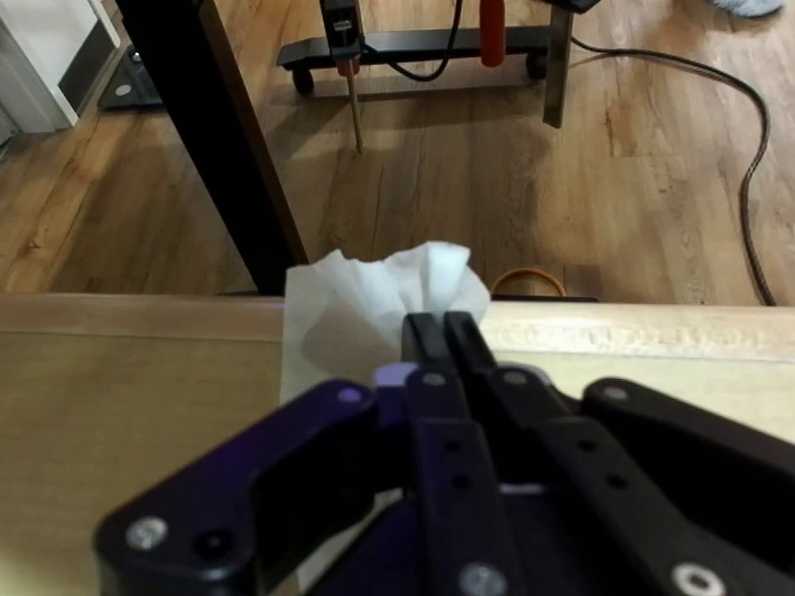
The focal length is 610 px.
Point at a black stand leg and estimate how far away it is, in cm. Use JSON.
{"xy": [175, 30], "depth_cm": 58.4}
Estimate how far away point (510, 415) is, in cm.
12.4
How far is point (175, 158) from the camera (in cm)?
147.2
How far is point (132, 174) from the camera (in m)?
1.467
